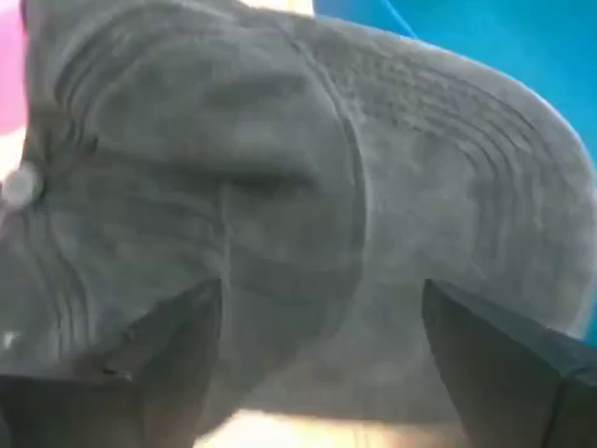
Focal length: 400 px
From the fingertips, the nearer of the grey hat and the blue bin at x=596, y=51 is the grey hat.
